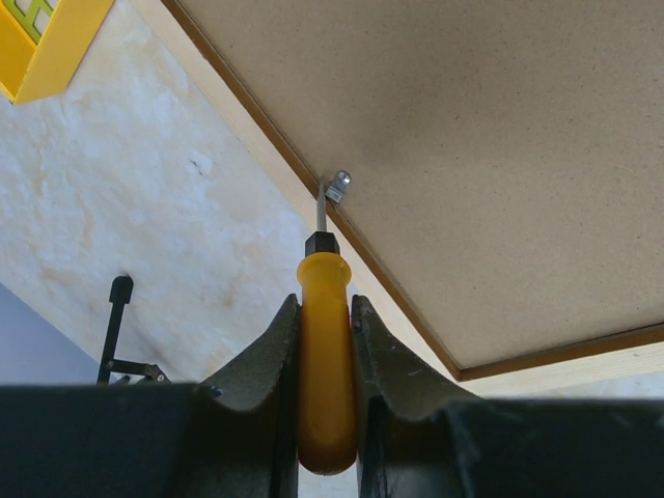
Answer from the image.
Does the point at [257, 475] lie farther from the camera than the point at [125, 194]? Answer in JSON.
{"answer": false}
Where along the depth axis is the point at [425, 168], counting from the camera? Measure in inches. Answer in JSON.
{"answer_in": 7.4}
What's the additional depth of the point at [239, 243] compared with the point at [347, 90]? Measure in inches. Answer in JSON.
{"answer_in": 3.6}
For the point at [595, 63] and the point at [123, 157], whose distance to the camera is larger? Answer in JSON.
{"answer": "point at [123, 157]"}
